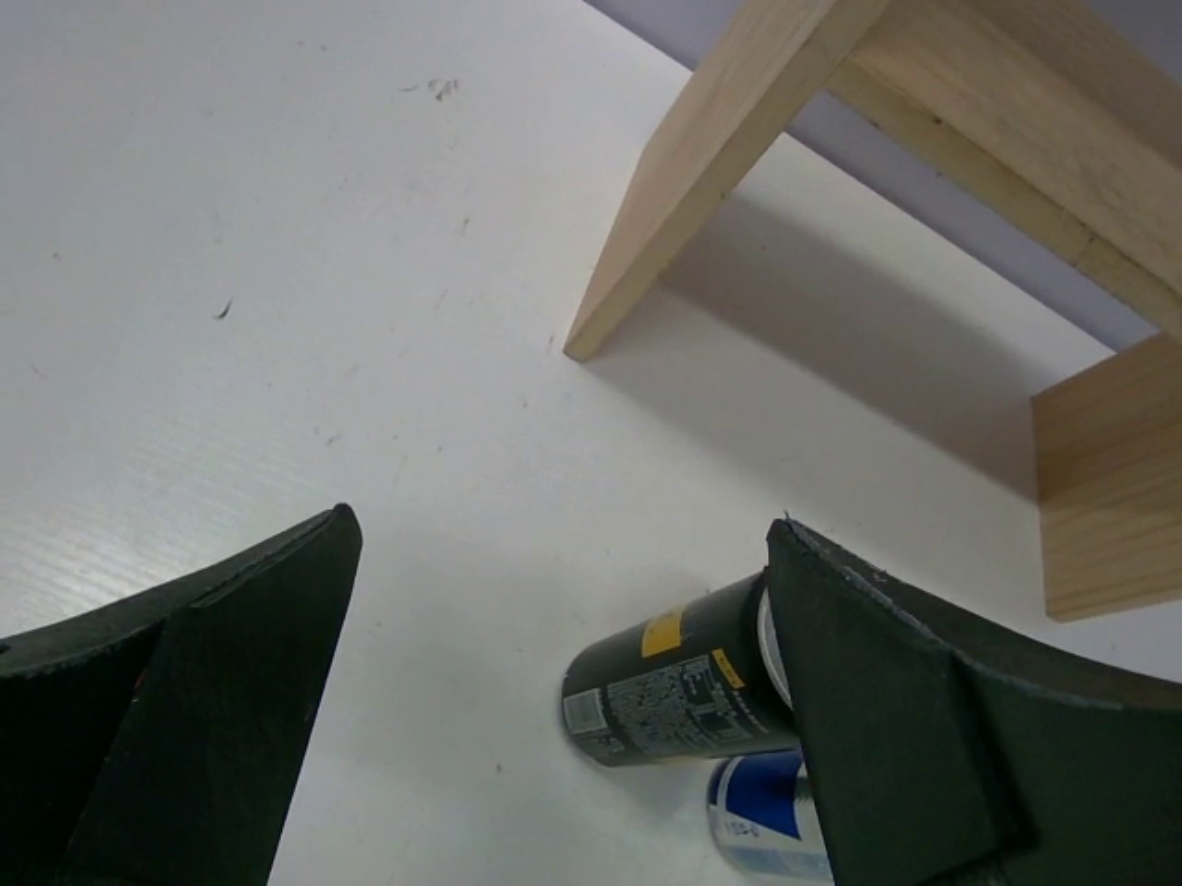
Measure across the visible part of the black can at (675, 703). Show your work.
Physical span ≈ 5.0 cm
Endpoints: (657, 617), (686, 756)
Apparent span = sqrt((686 - 657)^2 + (756 - 617)^2) = 142 px
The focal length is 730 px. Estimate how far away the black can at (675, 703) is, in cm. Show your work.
Depth = focal length * physical span / apparent span = 730 * 5.0 / 142 = 25.7 cm
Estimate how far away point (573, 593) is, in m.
0.356
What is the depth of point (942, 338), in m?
0.579
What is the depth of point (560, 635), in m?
0.345
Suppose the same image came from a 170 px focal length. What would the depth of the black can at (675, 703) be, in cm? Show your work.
Depth = focal length * physical span / apparent span = 170 * 5.0 / 142 = 6.0 cm
